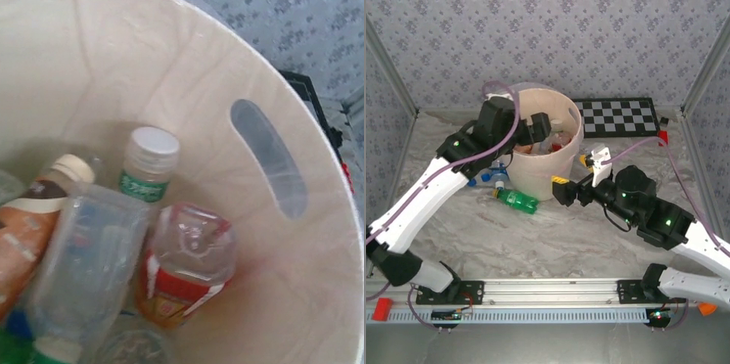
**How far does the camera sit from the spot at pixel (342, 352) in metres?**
0.185

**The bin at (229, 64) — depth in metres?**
0.262

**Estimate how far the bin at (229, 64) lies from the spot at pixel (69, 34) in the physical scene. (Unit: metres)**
0.105

